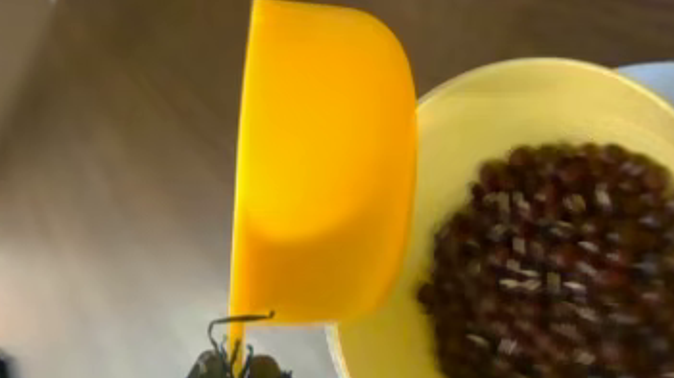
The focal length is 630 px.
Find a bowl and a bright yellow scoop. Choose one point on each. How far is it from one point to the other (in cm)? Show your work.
Bowl: at (525, 100), depth ≈ 19.1 cm
Bright yellow scoop: at (329, 93), depth ≈ 11.5 cm
Offset in the image plane ≈ 7.1 cm
Depth offset = 19.1 − 11.5 = 7.6 cm
Distance = √(offset in the image plane² + depth offset²) = √(7.1² + 7.6²) = 10.4 cm
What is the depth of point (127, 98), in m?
0.600
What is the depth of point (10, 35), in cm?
87.1
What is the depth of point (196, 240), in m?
0.438
